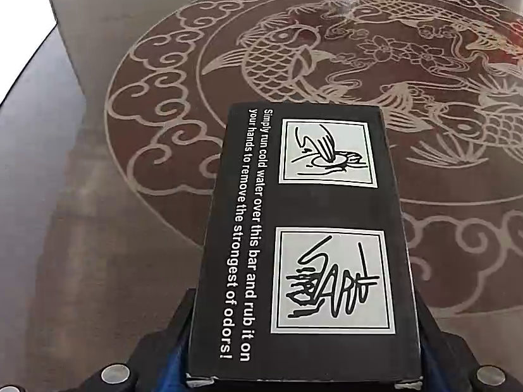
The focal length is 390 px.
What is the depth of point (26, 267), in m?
0.136
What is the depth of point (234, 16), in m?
0.266
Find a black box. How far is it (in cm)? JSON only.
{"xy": [303, 293], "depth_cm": 9.6}
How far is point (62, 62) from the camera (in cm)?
23.7
